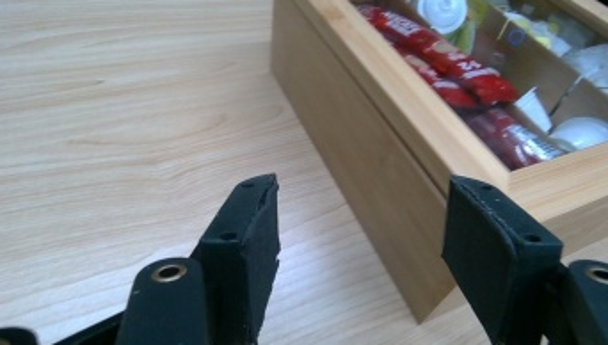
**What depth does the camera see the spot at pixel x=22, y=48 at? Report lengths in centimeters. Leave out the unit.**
30.4

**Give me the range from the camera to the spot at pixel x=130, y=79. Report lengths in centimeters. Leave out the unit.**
29.5

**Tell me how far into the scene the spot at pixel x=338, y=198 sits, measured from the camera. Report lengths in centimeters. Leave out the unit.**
24.5

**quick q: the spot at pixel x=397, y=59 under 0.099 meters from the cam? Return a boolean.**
false

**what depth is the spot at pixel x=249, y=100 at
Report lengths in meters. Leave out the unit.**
0.296

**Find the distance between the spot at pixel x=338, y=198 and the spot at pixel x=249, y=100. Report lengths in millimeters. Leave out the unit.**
107

